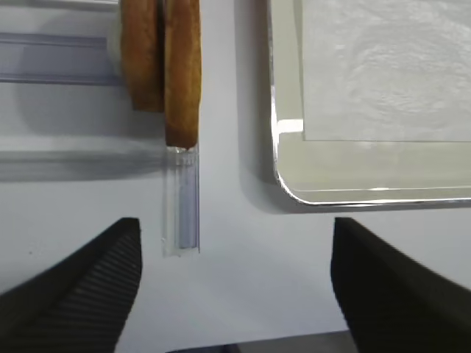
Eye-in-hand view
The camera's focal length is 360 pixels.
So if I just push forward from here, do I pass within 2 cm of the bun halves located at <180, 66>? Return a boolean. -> false
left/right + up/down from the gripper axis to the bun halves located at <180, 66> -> 2.7 cm left / 4.8 cm up
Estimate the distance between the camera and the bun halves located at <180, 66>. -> roughly 17.8 cm
